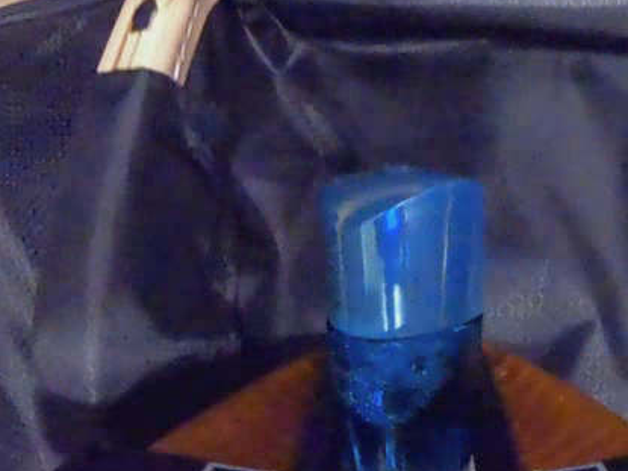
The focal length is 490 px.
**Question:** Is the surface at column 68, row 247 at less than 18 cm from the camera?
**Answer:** yes

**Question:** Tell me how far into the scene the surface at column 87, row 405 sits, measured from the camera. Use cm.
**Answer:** 10.8 cm

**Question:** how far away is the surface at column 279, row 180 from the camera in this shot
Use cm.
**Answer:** 16.7 cm

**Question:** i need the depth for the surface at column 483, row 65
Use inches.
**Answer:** 6.2 in

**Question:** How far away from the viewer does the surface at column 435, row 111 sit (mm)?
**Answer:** 161 mm

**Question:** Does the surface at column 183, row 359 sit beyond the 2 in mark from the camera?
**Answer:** yes

